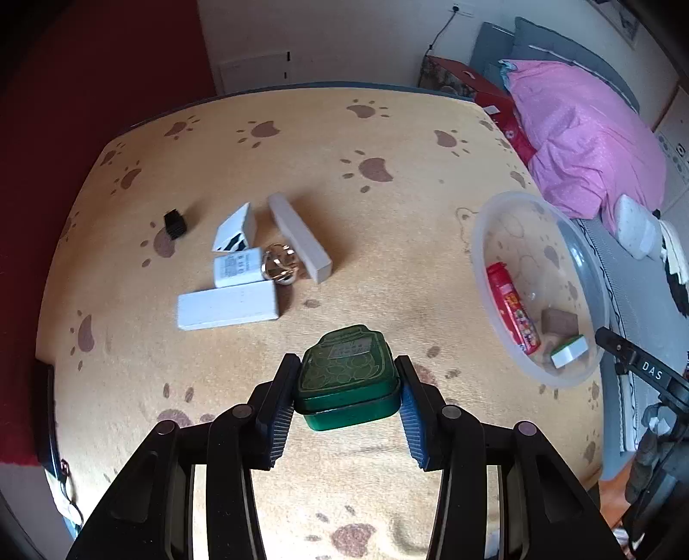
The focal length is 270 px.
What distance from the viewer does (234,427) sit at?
0.217 feet

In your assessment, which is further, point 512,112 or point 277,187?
point 512,112

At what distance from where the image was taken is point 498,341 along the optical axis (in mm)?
224

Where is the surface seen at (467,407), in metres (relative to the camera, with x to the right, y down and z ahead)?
(0.108, 0.101, 0.201)

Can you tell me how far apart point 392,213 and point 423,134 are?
0.557 ft

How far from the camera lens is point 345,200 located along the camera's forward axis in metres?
0.265

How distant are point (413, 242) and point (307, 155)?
16.6 centimetres

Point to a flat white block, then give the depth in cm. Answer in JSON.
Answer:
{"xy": [228, 306], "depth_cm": 20.4}

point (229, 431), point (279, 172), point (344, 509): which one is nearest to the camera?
point (229, 431)

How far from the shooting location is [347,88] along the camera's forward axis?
1.187ft

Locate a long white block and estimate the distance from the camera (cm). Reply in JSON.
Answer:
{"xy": [299, 237], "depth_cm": 21.4}

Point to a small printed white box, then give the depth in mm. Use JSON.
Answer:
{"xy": [237, 266], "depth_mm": 210}

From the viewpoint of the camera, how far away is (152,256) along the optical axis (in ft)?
0.757

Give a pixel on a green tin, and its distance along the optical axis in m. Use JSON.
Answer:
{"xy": [350, 384], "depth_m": 0.095}

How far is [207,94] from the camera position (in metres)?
1.006

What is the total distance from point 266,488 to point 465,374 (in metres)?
0.197

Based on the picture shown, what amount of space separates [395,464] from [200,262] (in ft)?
0.833

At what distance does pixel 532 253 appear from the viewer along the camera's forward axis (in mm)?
264

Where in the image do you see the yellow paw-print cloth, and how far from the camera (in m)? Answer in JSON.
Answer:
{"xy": [388, 241], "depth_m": 0.251}

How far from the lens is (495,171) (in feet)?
1.021

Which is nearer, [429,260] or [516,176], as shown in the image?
[429,260]

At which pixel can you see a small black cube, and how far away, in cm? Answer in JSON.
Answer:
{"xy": [175, 224], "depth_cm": 22.1}

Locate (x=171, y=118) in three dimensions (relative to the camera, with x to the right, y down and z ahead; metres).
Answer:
(-0.317, -0.316, 0.326)
